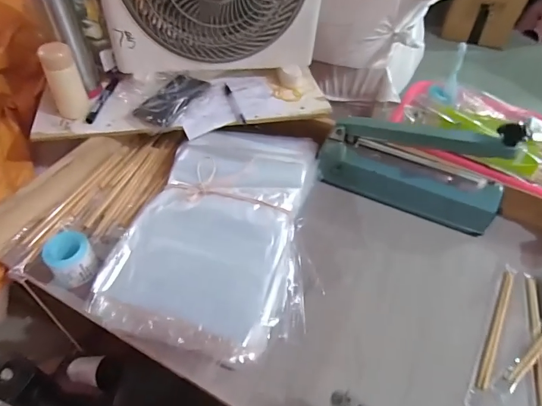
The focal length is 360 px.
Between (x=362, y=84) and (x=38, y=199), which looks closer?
(x=38, y=199)

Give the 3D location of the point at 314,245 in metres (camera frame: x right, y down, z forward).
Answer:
(0.070, 0.069, 0.596)

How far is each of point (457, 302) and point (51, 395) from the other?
707 mm

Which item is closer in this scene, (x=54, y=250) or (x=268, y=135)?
(x=54, y=250)

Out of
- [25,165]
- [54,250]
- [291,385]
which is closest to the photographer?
[291,385]

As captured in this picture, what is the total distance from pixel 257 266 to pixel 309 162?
0.23 metres

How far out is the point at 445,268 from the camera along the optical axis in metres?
0.58

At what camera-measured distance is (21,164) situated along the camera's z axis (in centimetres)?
68.6

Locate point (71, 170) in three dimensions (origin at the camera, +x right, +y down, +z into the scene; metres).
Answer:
(-0.334, -0.055, 0.598)

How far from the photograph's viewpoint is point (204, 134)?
26.09 inches

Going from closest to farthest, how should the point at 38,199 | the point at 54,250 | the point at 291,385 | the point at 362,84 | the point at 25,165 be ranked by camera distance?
the point at 291,385
the point at 54,250
the point at 38,199
the point at 25,165
the point at 362,84

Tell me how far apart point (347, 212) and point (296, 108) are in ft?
0.75

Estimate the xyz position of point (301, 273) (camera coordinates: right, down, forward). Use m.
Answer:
(0.046, 0.107, 0.558)

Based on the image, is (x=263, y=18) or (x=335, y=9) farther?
(x=335, y=9)

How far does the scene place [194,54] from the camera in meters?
0.69

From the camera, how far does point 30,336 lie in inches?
36.19

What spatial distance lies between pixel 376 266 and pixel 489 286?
0.17 m

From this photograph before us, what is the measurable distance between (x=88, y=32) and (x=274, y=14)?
1.123 feet

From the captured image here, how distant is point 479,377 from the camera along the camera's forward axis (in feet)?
1.57

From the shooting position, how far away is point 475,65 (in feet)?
6.81

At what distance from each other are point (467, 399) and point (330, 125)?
1.535ft

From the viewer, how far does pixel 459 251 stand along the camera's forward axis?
60.8 centimetres

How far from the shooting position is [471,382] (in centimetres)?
47.6
